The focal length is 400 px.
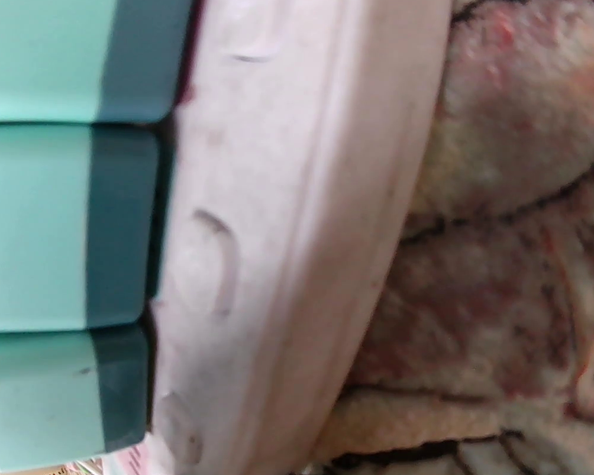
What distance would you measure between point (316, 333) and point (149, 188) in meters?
0.04

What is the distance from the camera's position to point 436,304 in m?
0.07

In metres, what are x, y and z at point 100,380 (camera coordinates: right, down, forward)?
(-0.042, 0.031, 0.074)

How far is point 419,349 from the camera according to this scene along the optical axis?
0.232ft

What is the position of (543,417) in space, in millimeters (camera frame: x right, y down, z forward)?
(44, 29, 52)

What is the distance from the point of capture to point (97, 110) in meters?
0.06

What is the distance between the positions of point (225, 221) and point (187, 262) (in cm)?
1.3

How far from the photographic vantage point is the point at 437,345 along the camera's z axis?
0.223 feet

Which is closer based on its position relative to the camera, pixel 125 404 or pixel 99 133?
pixel 99 133

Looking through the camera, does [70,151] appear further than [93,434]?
No

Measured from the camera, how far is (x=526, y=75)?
0.169 feet

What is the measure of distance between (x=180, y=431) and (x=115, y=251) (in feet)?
0.14

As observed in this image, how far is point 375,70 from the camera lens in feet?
0.16

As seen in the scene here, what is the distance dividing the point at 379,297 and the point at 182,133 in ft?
0.15

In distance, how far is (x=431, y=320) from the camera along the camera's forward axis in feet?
0.23

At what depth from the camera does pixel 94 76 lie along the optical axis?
0.05 metres

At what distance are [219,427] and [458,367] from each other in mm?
46

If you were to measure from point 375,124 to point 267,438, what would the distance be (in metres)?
0.06

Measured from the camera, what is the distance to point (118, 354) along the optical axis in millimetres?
76

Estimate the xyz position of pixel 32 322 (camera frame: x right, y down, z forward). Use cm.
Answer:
(-5.0, 1.6, 6.2)
